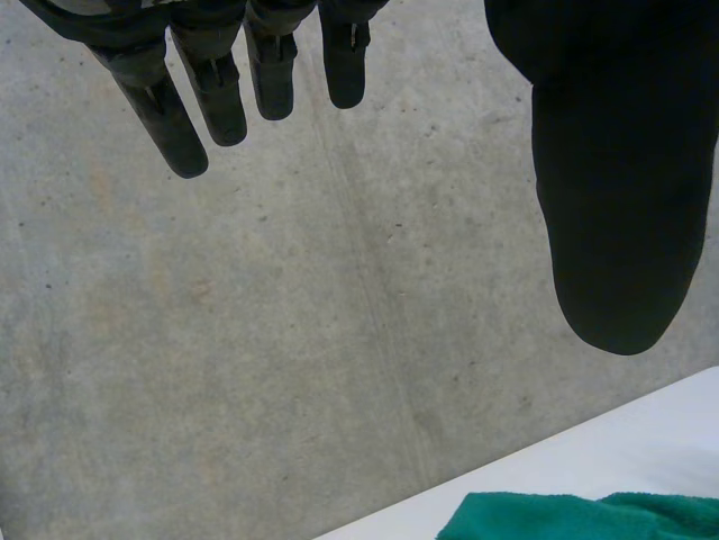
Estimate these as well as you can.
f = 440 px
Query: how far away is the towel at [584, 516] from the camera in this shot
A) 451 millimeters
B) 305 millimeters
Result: A) 451 millimeters
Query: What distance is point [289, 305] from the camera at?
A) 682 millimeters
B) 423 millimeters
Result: A) 682 millimeters
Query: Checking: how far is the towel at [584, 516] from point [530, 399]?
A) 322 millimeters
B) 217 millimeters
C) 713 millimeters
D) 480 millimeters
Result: A) 322 millimeters
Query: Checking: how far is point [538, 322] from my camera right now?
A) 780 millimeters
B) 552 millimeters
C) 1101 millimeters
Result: A) 780 millimeters
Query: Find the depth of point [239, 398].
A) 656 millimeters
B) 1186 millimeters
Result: A) 656 millimeters
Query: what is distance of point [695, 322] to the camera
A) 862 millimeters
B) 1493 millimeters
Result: A) 862 millimeters
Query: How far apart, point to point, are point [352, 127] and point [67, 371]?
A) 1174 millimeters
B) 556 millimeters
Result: B) 556 millimeters
